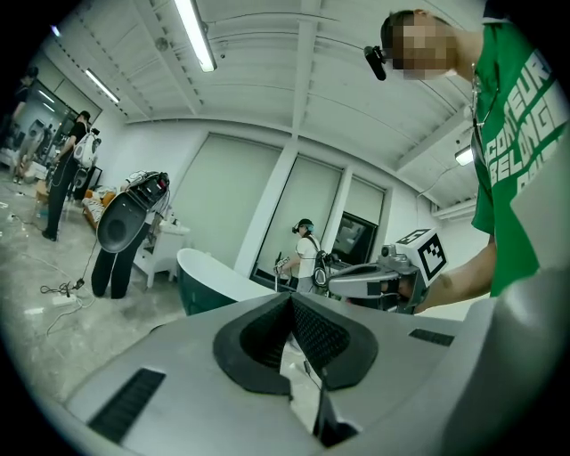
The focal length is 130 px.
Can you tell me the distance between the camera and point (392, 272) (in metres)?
0.167

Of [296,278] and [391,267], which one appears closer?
[391,267]

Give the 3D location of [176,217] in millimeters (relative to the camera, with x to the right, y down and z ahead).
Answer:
(-1857, -170, 1898)

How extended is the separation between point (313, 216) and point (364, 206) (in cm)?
88.7

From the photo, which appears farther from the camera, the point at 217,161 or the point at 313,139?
the point at 217,161

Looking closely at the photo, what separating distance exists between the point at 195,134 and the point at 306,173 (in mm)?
2212

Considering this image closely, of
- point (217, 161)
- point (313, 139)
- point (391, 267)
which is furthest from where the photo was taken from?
point (217, 161)

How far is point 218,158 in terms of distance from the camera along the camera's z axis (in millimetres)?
2068

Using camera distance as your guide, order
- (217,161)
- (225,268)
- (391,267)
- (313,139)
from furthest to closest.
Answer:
(217,161) → (313,139) → (225,268) → (391,267)

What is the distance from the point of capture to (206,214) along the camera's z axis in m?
1.932

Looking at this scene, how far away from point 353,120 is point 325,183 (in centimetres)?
100.7

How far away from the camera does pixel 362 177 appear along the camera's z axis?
2012 millimetres

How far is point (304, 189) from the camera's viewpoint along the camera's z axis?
6.701ft

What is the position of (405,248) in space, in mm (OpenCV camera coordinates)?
(184, 33, 168)

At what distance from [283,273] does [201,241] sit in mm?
1341

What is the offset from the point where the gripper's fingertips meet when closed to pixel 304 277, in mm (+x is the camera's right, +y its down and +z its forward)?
(176, 484, 1290)

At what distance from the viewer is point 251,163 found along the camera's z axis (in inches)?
81.52

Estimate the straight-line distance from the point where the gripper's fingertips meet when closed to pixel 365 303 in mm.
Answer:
153

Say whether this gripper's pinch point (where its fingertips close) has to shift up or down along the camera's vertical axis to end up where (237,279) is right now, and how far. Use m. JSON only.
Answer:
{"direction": "down", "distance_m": 0.567}

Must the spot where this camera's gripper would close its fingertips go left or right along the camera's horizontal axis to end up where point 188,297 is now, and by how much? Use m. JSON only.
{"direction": "left", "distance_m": 0.863}

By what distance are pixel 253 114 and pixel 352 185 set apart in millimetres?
2011

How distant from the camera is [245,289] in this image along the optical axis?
4.808 ft

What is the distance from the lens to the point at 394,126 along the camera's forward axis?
1178mm

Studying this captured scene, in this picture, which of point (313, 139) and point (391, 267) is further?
point (313, 139)

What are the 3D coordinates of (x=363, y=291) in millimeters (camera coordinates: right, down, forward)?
(110, 92, 169)

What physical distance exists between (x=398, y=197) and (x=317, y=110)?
1841 millimetres

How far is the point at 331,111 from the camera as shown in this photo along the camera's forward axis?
140.9 centimetres
